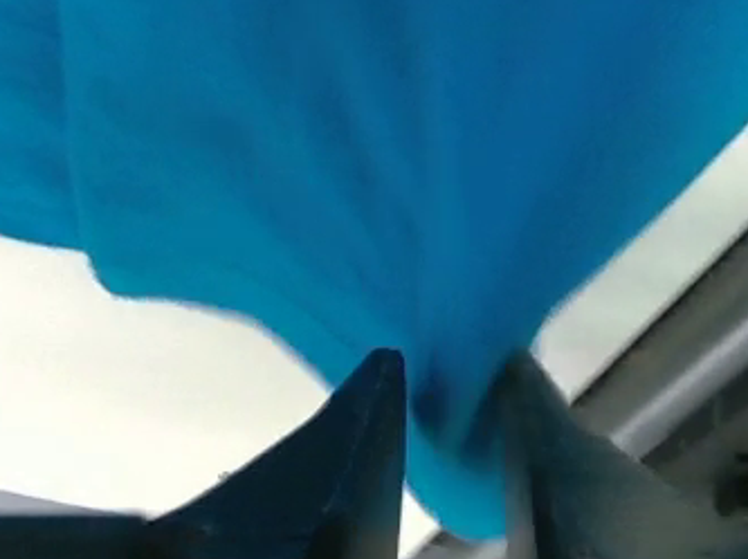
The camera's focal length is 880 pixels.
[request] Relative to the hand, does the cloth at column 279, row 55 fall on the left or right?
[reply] Going by the photo, left.
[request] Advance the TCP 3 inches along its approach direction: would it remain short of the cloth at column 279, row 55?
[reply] no
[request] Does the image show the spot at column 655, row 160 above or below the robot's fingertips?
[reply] The spot at column 655, row 160 appears above the robot's fingertips in the image.
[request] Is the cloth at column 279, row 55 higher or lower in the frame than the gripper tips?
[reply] In the frame, the cloth at column 279, row 55 appears higher than the gripper tips.
